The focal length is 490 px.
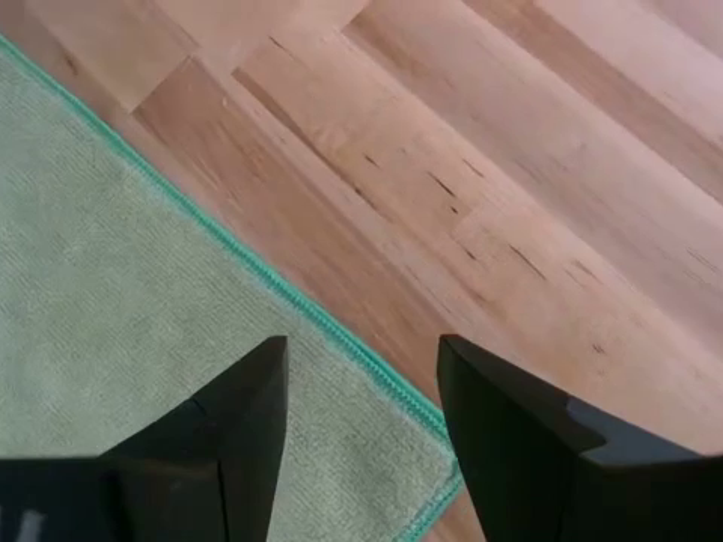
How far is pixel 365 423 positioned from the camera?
0.19 m

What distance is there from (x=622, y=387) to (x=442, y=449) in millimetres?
70

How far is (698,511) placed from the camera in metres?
0.04

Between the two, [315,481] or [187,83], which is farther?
[187,83]

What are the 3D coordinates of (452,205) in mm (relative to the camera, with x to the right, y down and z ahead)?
(36, -26, 202)

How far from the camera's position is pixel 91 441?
196mm

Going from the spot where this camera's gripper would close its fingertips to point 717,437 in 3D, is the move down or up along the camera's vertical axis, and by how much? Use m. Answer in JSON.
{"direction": "down", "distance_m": 0.040}

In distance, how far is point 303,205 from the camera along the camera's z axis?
206mm

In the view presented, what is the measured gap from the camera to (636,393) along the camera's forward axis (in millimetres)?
187

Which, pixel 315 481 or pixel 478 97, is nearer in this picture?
pixel 315 481

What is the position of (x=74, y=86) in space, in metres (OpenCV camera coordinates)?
(-0.137, -0.088, 0.223)

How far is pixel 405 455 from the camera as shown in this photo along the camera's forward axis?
188 mm

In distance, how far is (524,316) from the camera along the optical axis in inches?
7.62

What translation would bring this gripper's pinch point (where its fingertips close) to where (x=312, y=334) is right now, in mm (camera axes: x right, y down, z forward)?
(-22, 7, 88)

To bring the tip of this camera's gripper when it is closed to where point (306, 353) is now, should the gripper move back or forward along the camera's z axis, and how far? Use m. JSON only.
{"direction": "forward", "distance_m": 0.087}

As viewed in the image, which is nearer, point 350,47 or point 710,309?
point 710,309

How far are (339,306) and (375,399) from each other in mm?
39

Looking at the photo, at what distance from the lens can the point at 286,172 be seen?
20.9 cm

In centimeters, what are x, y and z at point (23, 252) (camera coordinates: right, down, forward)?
(-15.5, -0.9, 21.1)

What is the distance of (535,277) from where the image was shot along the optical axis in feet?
0.64

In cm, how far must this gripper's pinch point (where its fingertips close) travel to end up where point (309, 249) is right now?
10.1

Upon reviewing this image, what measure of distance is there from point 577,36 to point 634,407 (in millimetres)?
149

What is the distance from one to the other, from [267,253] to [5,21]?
185 mm

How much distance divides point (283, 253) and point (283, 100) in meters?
0.07

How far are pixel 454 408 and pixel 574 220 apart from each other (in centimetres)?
12.8
